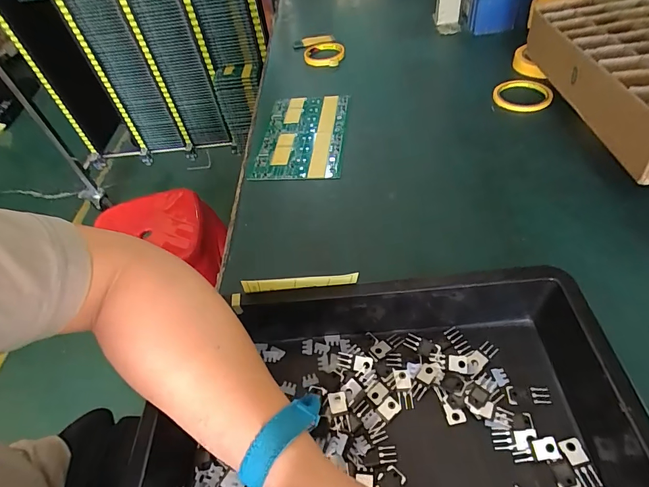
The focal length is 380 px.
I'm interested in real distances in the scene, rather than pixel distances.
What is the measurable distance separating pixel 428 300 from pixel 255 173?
34.5cm

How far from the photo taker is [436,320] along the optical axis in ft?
1.274

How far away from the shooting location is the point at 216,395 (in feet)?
0.804

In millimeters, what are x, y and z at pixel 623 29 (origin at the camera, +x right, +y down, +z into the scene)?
(430, -307, 541)

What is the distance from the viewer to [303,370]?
0.377 meters

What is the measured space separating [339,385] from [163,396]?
0.158 meters

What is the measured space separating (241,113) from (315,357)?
1151 millimetres

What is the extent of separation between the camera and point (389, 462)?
313 mm

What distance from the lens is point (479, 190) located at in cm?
54.3

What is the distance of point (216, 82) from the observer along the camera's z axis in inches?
49.94

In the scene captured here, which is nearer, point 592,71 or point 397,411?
point 397,411

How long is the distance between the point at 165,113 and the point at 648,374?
1495mm

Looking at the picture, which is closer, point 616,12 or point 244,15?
point 616,12

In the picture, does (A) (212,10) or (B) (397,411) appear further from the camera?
(A) (212,10)

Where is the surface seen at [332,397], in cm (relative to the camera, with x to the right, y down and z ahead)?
(0.7, 14.1, 34.5)

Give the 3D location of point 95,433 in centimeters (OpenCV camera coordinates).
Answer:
(-30.1, 25.0, 49.6)

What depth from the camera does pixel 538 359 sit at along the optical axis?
1.148 ft

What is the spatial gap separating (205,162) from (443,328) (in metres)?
1.657

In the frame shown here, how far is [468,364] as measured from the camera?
35.4 cm

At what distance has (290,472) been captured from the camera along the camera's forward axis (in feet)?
0.707

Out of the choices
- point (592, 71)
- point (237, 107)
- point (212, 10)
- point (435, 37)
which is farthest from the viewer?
point (237, 107)

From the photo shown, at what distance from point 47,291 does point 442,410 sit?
1.066 feet

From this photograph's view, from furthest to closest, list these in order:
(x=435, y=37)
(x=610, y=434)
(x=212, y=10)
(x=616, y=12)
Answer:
(x=212, y=10)
(x=435, y=37)
(x=616, y=12)
(x=610, y=434)
